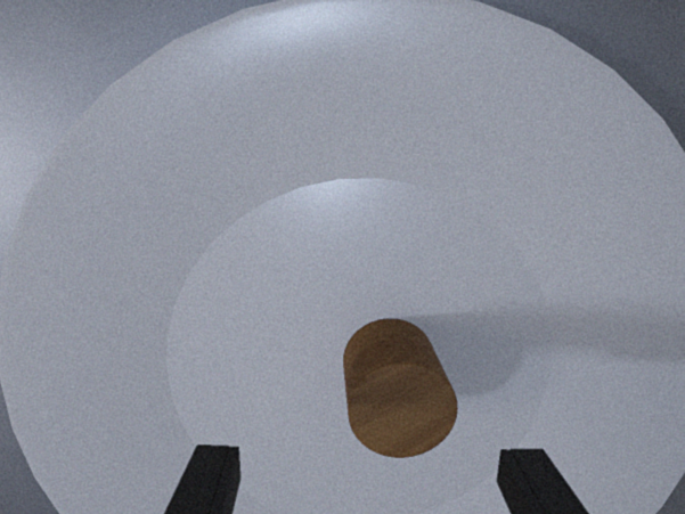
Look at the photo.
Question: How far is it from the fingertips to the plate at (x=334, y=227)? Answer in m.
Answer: 0.079 metres

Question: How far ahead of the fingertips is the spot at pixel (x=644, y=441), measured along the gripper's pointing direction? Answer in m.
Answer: 0.056 metres

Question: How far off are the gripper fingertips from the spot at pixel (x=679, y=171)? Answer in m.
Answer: 0.128 metres

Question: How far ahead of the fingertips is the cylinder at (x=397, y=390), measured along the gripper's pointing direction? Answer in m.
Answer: 0.031 metres

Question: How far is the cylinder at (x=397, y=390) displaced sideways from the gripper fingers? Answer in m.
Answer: 0.011 metres right

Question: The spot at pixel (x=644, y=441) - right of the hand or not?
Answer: Yes

